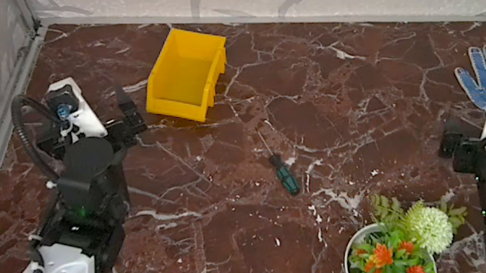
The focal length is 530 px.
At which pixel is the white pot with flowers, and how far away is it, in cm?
(390, 263), 68.9 cm
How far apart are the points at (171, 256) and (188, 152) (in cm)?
20.1
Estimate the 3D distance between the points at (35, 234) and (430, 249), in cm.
53.0
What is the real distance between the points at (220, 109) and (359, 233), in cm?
40.4
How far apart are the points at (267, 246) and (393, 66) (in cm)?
48.8
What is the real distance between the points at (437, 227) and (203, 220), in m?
0.394
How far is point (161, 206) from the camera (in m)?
0.949
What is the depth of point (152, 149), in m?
1.028
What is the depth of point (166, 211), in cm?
94.0
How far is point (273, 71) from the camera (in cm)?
115.0
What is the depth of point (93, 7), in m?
1.253
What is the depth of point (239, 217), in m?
0.937
